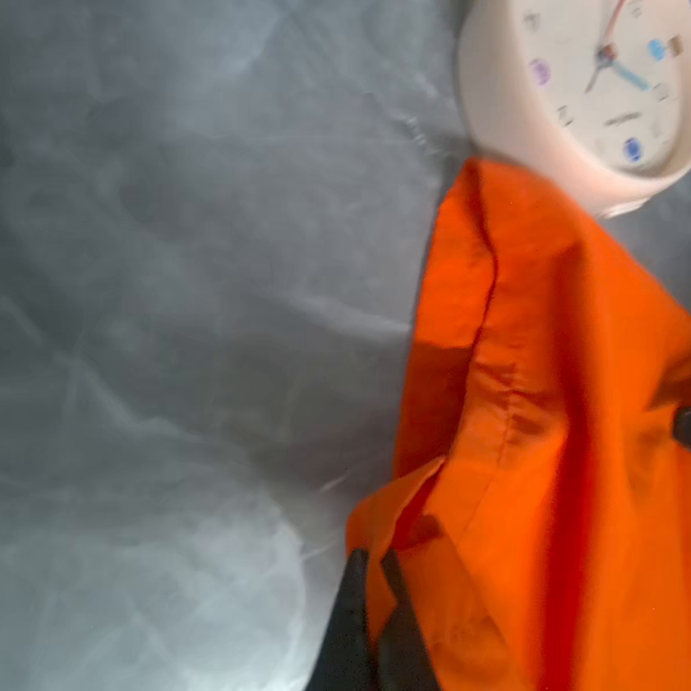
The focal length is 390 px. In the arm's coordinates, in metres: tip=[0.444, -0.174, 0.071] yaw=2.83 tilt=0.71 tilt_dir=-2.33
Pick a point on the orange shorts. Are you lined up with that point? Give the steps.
Orange shorts: at (592, 478)
Going straight down, the gripper lands at: (323, 518)
Error right in the image ~ 0.101 m
Error up in the image ~ 0.012 m
Image right, in the arm's axes = (cos(yaw), sin(yaw)) = (cos(2.83), sin(2.83)) = (-0.952, 0.307)
Image up, in the arm's axes = (-sin(yaw), cos(yaw)) = (-0.307, -0.952)
Move = error right * image right + error up * image up = 0.101 * (-0.952, 0.307) + 0.012 * (-0.307, -0.952) = (-0.100, 0.020) m
New position = tip + move = (0.444, -0.174) + (-0.100, 0.020) = (0.344, -0.154) m
Distance to move = sqrt((-0.100)**2 + 0.020**2) = 0.102 m
Lined up (within 0.02 m)? 0.102 >= 0.02, so no
